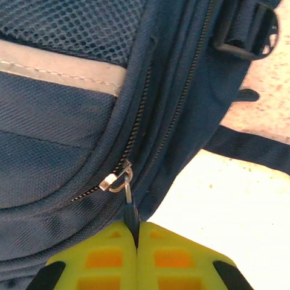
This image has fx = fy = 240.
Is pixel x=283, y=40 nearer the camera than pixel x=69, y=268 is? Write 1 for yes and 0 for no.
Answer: 0
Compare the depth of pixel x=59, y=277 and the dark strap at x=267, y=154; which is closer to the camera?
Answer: Pixel x=59, y=277, by the look of it.
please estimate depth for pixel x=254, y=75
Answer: Its depth is about 7.7in.
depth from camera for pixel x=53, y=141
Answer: Estimated at 3.1in.
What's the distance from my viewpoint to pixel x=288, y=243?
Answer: About 7.7in.
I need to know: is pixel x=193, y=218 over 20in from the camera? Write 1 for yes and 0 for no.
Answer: 0
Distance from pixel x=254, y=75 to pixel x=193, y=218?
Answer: That's roughly 5.0in.
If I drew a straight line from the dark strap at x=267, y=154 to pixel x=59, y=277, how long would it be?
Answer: Looks like 7.2in.
